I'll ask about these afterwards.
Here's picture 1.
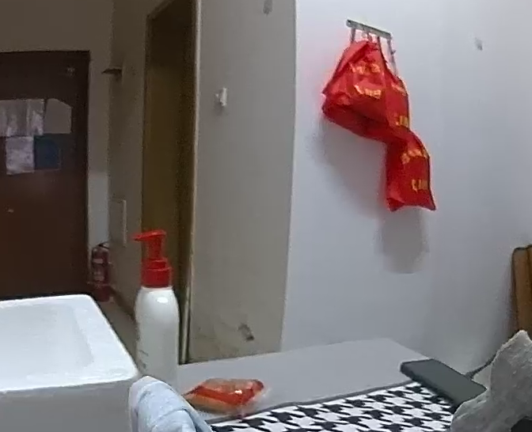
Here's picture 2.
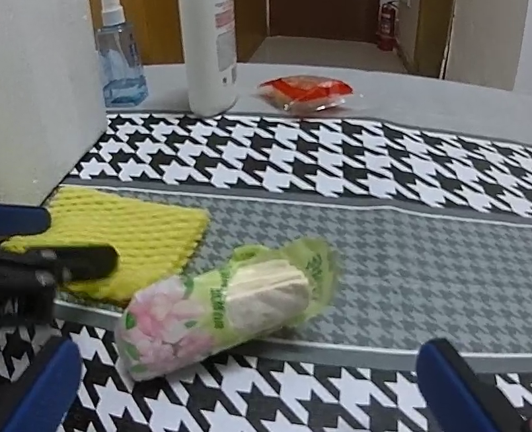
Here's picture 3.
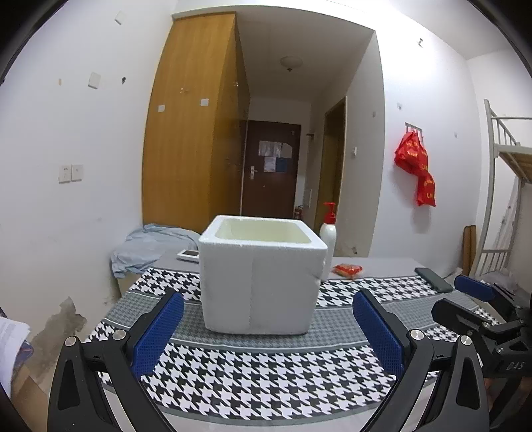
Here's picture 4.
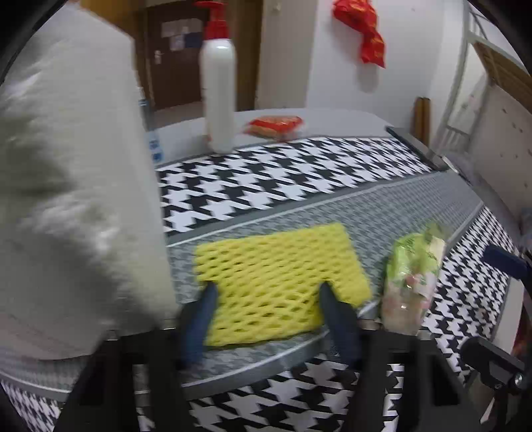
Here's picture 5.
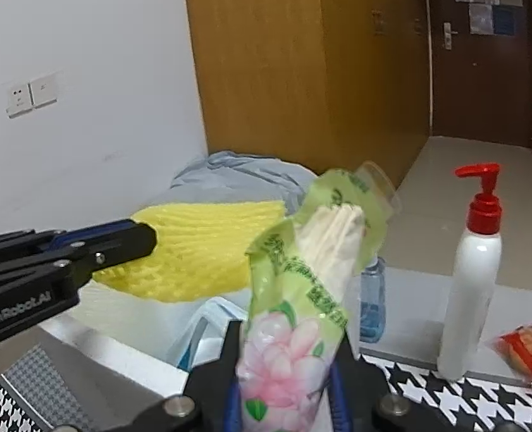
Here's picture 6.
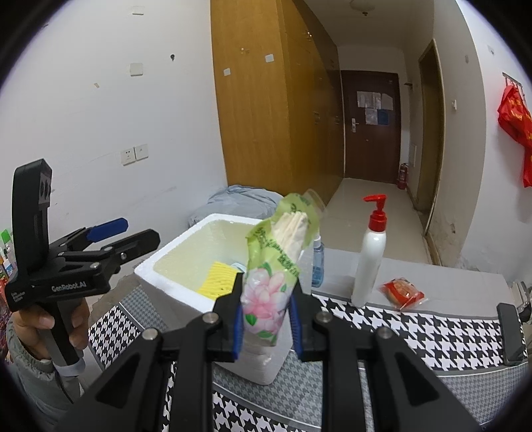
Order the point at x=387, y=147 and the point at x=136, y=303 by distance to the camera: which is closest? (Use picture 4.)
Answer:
the point at x=136, y=303
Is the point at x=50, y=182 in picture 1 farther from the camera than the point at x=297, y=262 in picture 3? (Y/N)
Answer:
Y
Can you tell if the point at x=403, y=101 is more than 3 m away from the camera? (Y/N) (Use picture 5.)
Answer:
N
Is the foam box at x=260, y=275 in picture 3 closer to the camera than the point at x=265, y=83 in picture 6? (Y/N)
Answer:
Y
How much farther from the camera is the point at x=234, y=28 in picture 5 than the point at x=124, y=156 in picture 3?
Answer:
0.29 m
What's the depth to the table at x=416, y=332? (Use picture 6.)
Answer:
about 0.24 m
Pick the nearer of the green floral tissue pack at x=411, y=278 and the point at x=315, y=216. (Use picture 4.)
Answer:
the green floral tissue pack at x=411, y=278
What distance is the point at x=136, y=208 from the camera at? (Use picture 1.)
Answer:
about 3.08 m
